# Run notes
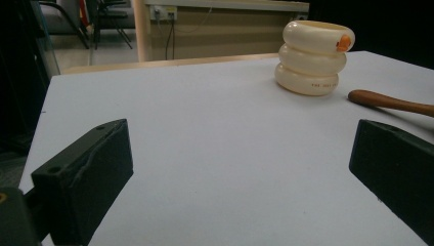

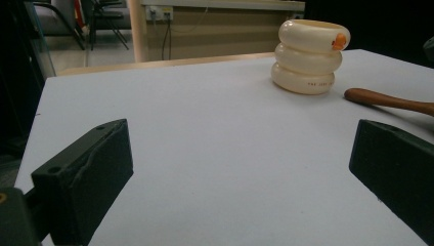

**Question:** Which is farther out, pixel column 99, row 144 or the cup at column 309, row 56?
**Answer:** The cup at column 309, row 56

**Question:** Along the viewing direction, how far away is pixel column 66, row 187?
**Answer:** ~56 mm

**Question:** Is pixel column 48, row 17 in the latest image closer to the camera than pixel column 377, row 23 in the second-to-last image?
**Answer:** No

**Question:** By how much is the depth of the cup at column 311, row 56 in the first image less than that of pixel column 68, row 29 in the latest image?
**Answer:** 2551 mm

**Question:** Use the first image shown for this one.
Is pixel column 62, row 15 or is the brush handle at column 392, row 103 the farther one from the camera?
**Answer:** Pixel column 62, row 15

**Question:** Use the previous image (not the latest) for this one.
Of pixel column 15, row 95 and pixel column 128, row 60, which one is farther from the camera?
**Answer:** Pixel column 128, row 60

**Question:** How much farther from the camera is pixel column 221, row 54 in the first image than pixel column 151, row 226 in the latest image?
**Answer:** 1581 mm

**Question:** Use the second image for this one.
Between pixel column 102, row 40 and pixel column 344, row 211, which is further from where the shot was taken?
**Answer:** Pixel column 102, row 40

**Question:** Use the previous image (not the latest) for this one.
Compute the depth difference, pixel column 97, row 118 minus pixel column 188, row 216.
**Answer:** ~98 mm

